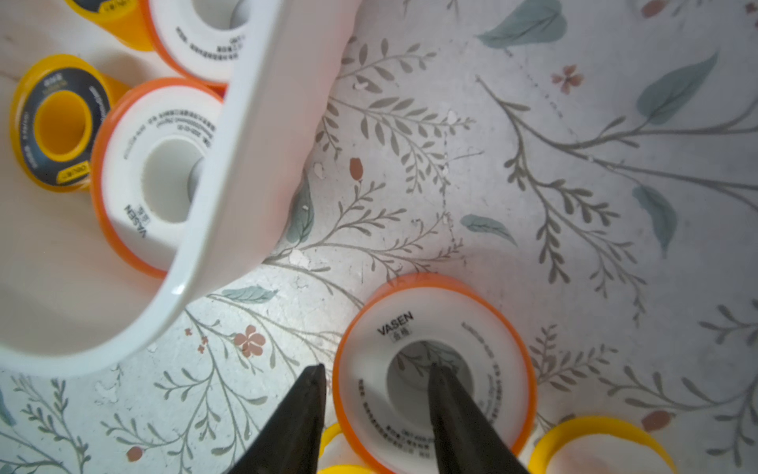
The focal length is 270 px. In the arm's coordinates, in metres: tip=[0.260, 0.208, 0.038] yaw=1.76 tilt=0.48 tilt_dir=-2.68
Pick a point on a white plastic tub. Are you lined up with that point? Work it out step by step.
White plastic tub: at (83, 310)
Going straight down, the gripper lands at: (377, 381)
Offset right in the image ≈ -0.093 m
Offset up in the image ≈ 0.027 m
Image right, in the arm's axes = (cos(yaw), sin(yaw)) = (cos(1.76), sin(1.76)) = (-0.188, 0.982)
Image up, in the arm's axes = (-sin(yaw), cos(yaw)) = (-0.982, -0.188)
Move = offset right * image right + offset up * image up = -0.093 * (-0.188, 0.982) + 0.027 * (-0.982, -0.188) = (-0.009, -0.096) m
Goal = tip + move = (0.260, 0.208) + (-0.009, -0.096) = (0.251, 0.112) m
Length of the move = sqrt((-0.009)^2 + (-0.096)^2) = 0.096 m
Lined up (within 0.02 m)? 0.096 >= 0.02, so no
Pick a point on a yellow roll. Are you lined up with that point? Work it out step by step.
Yellow roll: at (64, 97)
Going straight down, the gripper lands at: (377, 381)
Offset right in the image ≈ -0.141 m
Offset up in the image ≈ 0.107 m
Image right, in the arm's axes = (cos(yaw), sin(yaw)) = (cos(1.76), sin(1.76)) = (-0.188, 0.982)
Image up, in the arm's axes = (-sin(yaw), cos(yaw)) = (-0.982, -0.188)
Move = offset right * image right + offset up * image up = -0.141 * (-0.188, 0.982) + 0.107 * (-0.982, -0.188) = (-0.079, -0.159) m
Goal = tip + move = (0.260, 0.208) + (-0.079, -0.159) = (0.181, 0.049) m
Length of the move = sqrt((-0.079)^2 + (-0.159)^2) = 0.178 m
Lined up (within 0.02 m)? 0.178 >= 0.02, so no
